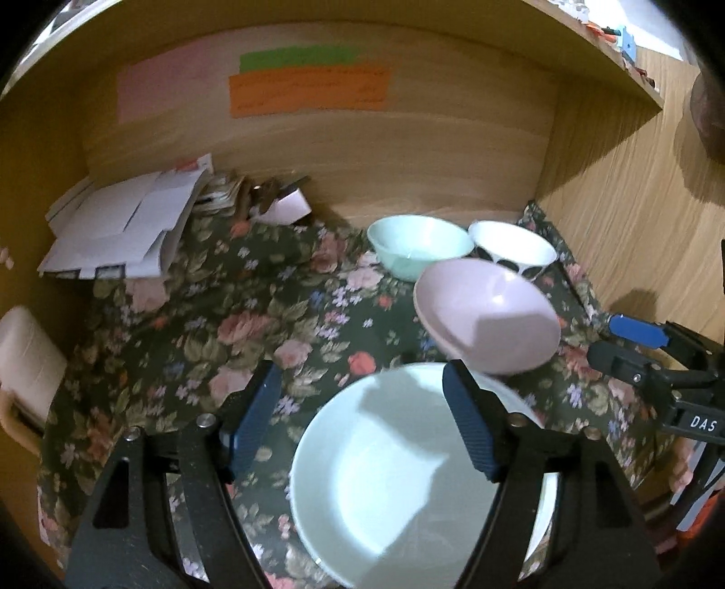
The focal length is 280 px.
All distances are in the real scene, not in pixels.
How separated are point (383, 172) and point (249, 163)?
0.634 ft

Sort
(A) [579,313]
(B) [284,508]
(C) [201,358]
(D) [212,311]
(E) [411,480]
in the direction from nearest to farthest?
1. (B) [284,508]
2. (E) [411,480]
3. (C) [201,358]
4. (D) [212,311]
5. (A) [579,313]

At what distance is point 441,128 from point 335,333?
326mm

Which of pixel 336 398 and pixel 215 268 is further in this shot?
pixel 215 268

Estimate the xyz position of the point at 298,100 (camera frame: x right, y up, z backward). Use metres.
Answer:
(-0.083, 0.246, -0.287)

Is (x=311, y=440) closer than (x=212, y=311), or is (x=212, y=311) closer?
(x=311, y=440)

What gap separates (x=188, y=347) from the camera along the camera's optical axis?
0.253 m

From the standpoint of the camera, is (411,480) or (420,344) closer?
(411,480)

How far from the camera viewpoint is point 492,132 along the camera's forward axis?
360 mm

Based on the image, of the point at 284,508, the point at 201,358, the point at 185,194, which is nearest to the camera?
the point at 284,508

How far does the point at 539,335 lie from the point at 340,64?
15.60 inches

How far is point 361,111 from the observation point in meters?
0.315

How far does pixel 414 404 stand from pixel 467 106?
0.403 metres

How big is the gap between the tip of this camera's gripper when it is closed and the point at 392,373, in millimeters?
94

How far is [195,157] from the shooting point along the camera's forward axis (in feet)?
0.979

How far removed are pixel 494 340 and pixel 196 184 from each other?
36.2cm

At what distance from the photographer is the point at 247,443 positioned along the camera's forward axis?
0.069m

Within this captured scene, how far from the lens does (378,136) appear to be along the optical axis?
0.345 m

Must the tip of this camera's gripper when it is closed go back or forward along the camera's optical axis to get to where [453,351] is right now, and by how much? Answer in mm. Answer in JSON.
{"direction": "forward", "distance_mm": 77}

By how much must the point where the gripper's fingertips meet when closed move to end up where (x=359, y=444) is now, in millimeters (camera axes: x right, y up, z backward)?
(-3, -79, -57)

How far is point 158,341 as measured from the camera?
0.252 m

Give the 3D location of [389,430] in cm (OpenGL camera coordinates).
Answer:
(2.1, -10.8, -19.9)

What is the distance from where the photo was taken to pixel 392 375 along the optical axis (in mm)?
215

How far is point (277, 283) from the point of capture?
13.44 inches

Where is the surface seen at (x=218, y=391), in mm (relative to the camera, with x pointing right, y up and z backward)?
(-135, -93, -224)

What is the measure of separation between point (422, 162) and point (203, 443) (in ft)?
1.390

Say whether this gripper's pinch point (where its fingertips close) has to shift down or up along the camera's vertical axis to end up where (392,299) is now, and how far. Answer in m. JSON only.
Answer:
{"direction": "up", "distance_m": 0.027}
